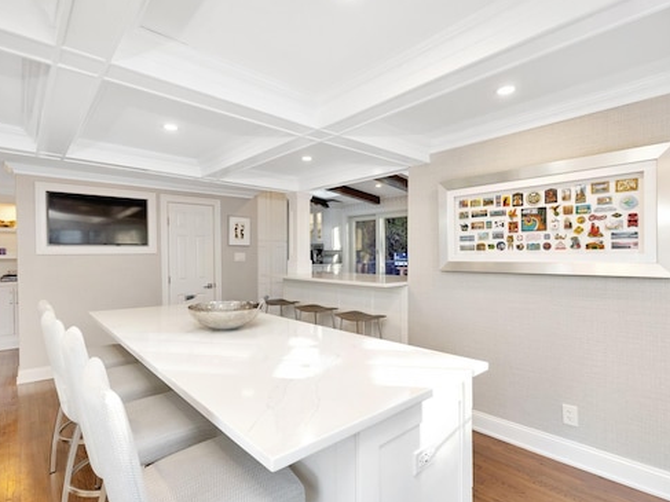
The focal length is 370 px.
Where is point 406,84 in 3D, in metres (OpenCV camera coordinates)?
(0.37, -0.86, 1.93)

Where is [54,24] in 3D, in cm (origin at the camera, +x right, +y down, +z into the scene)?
(-112, -90, 148)

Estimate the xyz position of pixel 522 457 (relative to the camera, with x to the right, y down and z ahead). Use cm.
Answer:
(120, 133, 240)

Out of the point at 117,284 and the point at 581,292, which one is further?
the point at 117,284

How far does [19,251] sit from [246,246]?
249 centimetres

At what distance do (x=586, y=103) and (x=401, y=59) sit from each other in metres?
1.20

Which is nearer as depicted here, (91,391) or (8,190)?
(91,391)

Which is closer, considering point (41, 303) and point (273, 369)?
point (273, 369)

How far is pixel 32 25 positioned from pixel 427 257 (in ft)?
9.12

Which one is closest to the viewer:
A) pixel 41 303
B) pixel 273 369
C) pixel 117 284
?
pixel 273 369

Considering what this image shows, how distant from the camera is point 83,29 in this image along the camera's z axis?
1.44 m

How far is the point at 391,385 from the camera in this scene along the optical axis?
1.23 m

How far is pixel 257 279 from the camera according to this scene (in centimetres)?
539

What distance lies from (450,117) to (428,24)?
1035 mm

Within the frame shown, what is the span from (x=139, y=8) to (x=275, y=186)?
3218 millimetres

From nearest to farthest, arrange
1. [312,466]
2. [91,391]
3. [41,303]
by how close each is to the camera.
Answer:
[91,391] < [312,466] < [41,303]

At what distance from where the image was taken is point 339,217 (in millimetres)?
8285

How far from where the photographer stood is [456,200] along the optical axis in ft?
9.49

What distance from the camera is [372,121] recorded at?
7.66 ft

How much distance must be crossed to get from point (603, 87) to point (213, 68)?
7.02ft

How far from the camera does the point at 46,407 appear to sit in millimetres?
3122

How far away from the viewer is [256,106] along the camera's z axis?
2167 millimetres

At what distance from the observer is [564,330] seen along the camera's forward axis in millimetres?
2356
